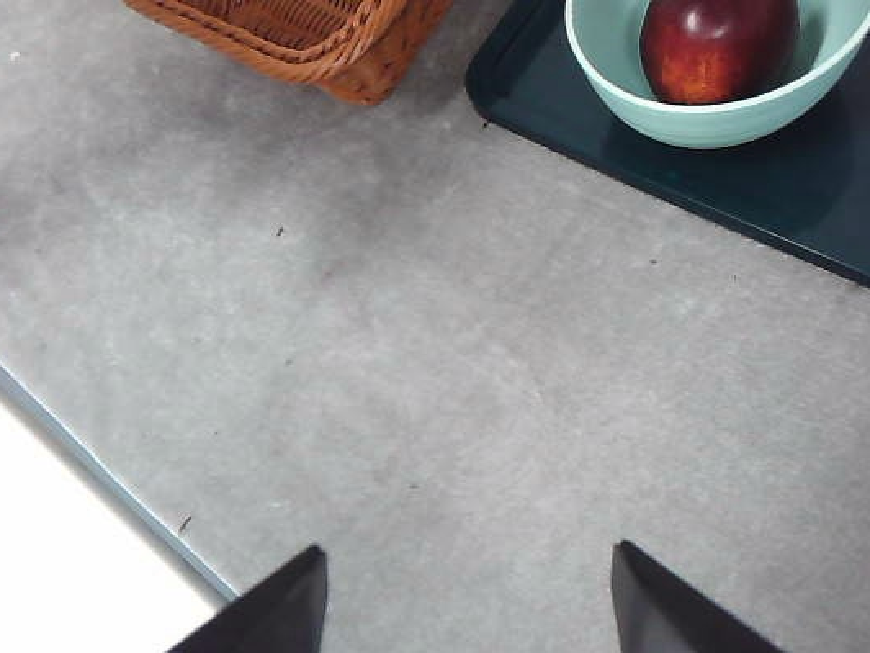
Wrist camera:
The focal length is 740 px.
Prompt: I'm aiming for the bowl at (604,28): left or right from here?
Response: right

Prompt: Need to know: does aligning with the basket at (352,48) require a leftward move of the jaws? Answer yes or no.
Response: Yes.

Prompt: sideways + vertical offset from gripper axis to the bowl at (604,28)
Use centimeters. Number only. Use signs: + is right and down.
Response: [5.9, -10.2]

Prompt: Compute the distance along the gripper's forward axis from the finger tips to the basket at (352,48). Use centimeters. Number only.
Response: 26.7

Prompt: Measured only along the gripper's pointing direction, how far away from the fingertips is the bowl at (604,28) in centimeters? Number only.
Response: 25.2

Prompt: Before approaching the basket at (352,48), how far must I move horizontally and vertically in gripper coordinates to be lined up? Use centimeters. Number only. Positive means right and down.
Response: [-5.2, -9.5]

